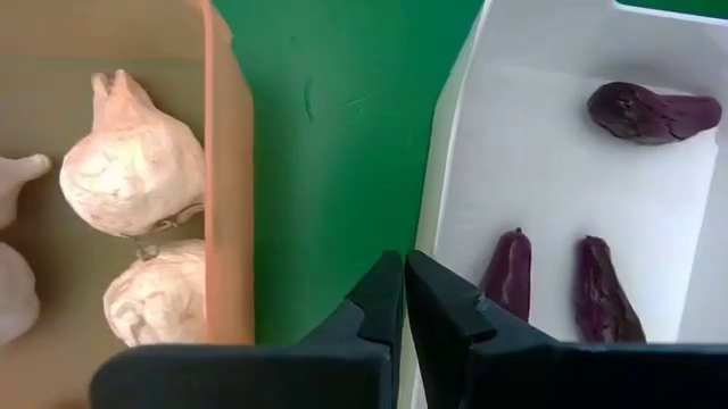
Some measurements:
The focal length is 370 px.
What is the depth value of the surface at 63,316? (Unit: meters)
0.157 meters
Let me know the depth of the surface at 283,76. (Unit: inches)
6.2 inches
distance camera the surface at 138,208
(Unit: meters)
0.119 meters
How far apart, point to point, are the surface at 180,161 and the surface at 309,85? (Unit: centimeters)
6.4 centimeters
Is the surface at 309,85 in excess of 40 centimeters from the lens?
no
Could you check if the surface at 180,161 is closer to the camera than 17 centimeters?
yes
